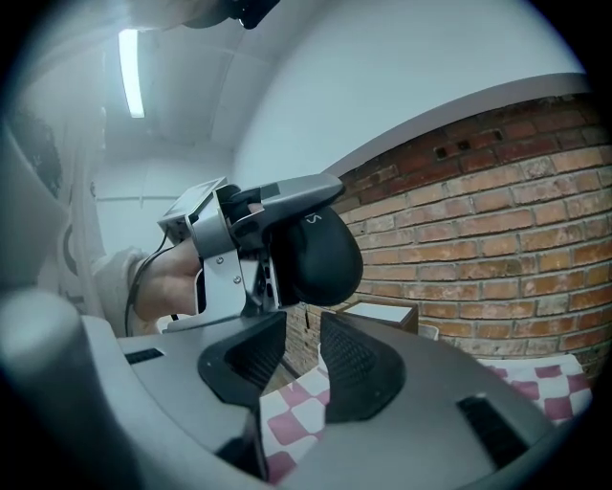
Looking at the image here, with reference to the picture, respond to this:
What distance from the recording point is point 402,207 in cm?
42.4

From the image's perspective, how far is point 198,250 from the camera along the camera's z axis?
0.109 metres

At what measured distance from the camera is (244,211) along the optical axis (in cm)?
13.0

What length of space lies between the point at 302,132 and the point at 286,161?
18.2 cm

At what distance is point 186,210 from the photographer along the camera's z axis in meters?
0.116

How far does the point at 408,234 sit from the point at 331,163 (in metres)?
0.369

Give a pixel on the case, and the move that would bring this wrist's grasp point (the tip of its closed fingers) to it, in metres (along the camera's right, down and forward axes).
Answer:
(316, 257), offset (0.015, -0.041, 0.019)

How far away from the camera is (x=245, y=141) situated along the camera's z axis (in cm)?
151.4

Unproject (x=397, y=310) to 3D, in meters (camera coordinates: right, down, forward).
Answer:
(0.236, 0.173, 0.324)

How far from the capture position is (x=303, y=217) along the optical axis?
0.439 feet

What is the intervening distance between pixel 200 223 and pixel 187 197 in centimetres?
6.0

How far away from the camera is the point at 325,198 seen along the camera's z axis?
0.427 feet

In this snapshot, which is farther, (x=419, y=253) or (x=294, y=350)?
(x=294, y=350)

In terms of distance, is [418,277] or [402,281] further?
[402,281]

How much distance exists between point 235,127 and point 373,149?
261.1cm

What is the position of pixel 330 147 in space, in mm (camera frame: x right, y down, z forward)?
(88, -364, 484)

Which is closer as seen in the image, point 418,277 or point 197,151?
point 418,277

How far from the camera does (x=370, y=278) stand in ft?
1.738
